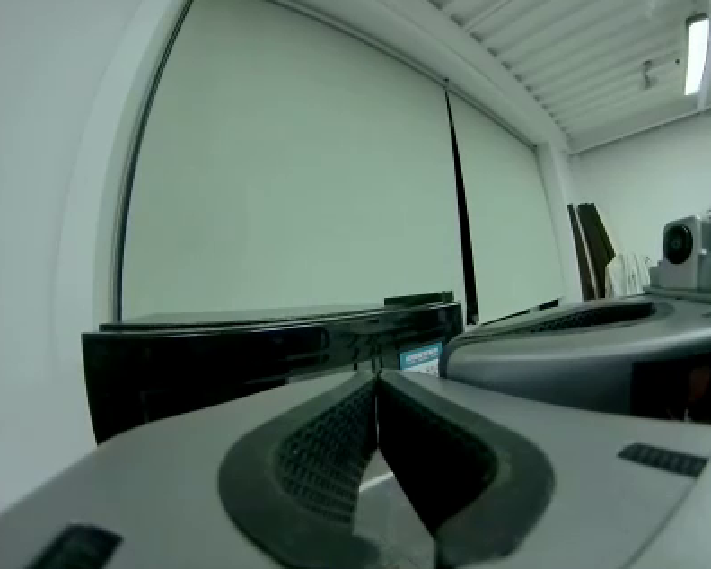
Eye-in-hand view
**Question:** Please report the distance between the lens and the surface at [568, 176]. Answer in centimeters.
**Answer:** 267.7 cm

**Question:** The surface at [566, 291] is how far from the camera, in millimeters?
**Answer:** 2517 mm

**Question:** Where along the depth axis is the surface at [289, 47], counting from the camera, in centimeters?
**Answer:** 96.2 cm

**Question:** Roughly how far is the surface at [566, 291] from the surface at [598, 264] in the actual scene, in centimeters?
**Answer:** 47.7 cm

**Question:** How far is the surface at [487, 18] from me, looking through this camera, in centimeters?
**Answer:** 124.1 cm

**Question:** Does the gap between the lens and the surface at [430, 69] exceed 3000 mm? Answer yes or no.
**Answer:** no

